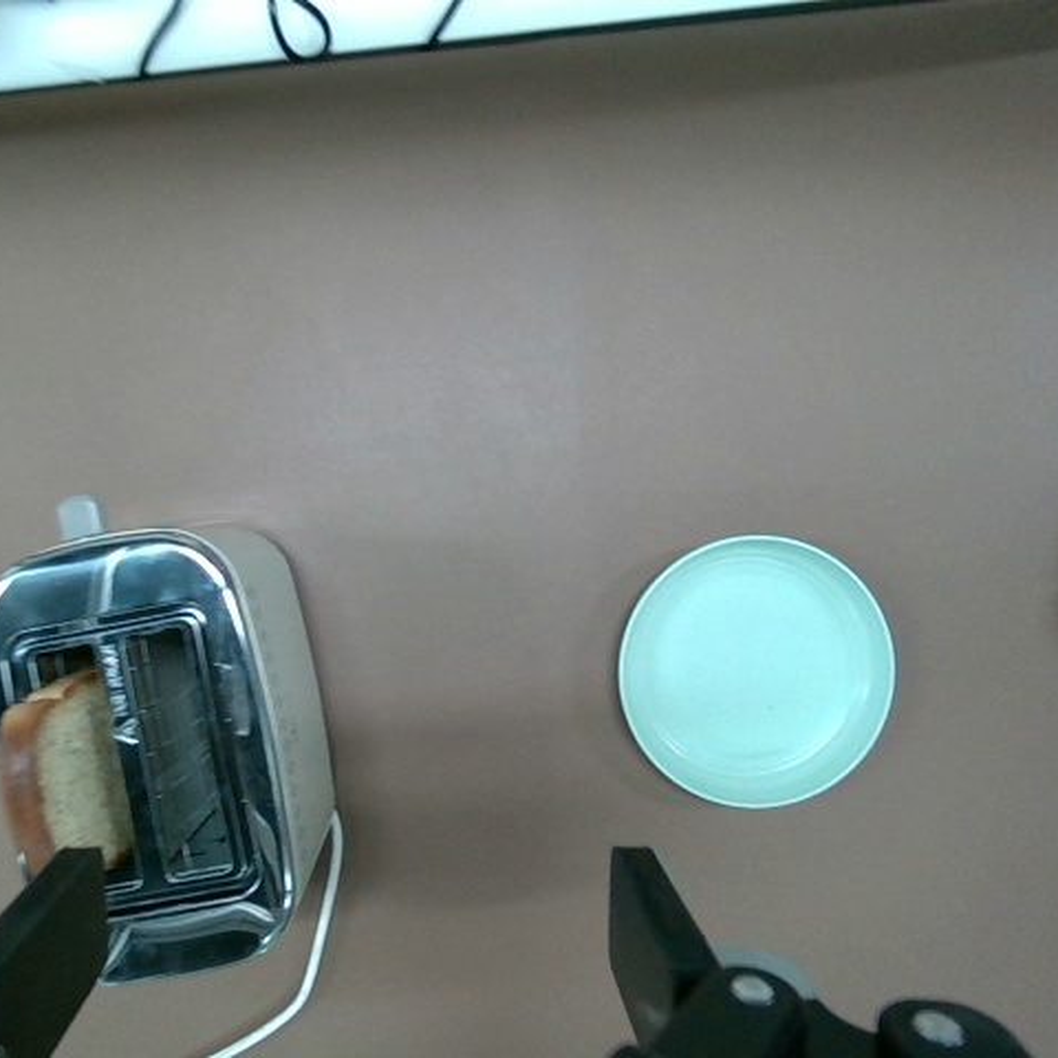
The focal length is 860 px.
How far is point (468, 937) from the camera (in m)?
0.652
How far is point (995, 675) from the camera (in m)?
0.632
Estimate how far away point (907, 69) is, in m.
0.624
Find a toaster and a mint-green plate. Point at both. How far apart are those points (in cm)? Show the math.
Toaster: at (190, 627), depth: about 46.9 cm
Mint-green plate: at (757, 671), depth: about 63.3 cm
Difference across the image: about 38.1 cm
Depth difference = 63.3 - 46.9 = 16.4 cm
Straight-line distance = sqrt(difference across the image^2 + depth difference^2) = sqrt(38.1^2 + 16.4^2) = 41.5 cm
